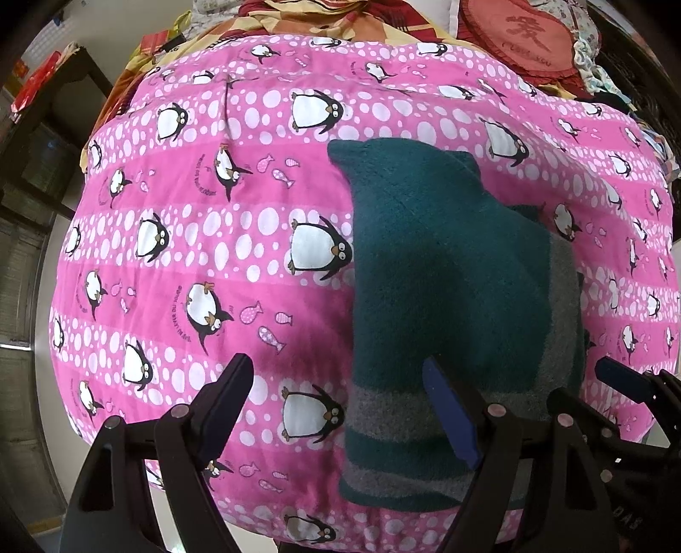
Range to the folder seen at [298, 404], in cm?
I can't find the folder in this picture.
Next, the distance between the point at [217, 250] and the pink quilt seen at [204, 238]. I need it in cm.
2.1 cm or so.
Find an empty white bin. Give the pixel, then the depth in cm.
No empty white bin in view, so I can't say.
